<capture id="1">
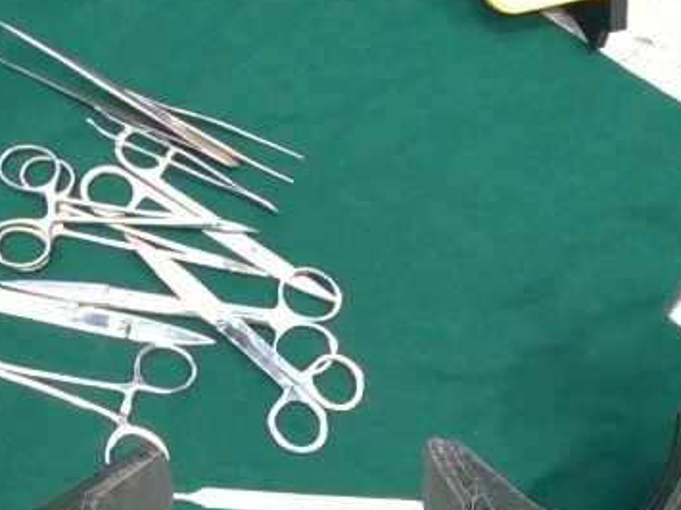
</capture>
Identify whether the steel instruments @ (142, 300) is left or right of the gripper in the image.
left
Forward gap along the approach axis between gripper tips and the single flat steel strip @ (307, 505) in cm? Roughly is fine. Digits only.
9
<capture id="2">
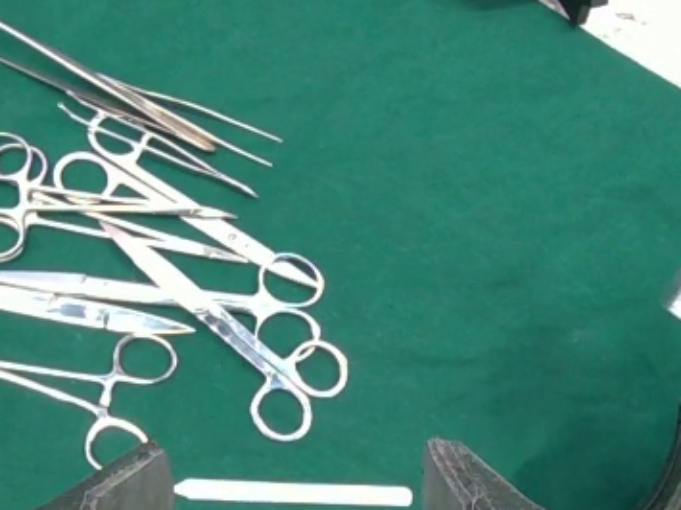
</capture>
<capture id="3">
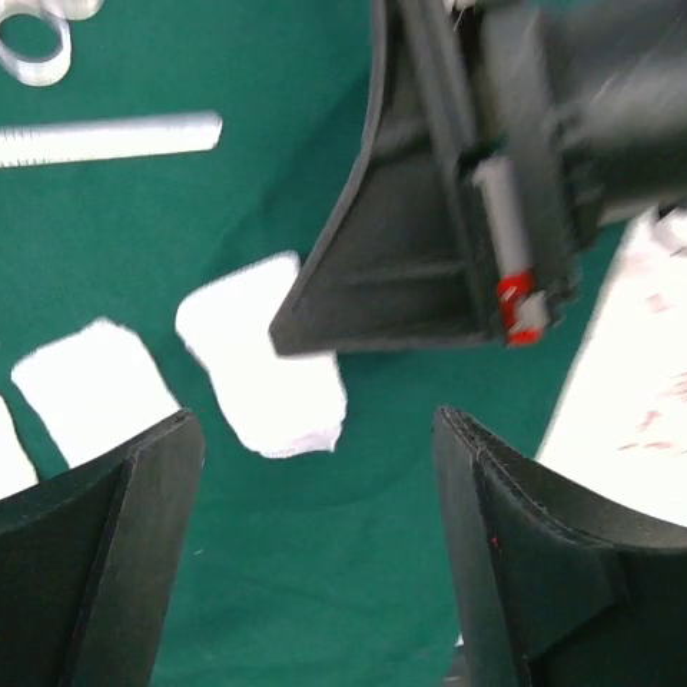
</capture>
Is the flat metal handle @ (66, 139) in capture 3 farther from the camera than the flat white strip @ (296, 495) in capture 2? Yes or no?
No.
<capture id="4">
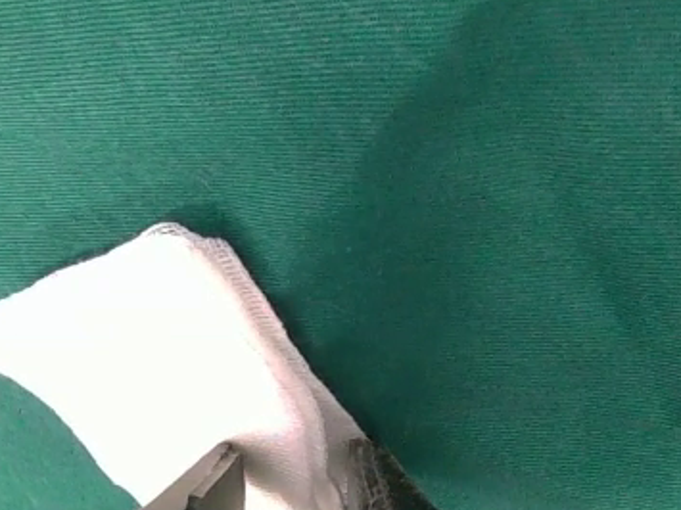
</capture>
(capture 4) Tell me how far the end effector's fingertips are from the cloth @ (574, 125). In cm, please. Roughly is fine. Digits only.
8
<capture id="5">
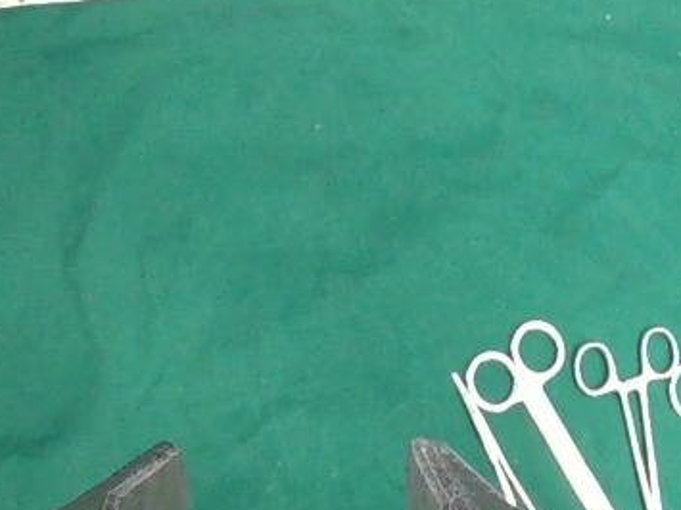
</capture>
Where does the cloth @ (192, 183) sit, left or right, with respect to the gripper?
left
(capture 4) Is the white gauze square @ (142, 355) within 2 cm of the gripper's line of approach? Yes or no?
No.
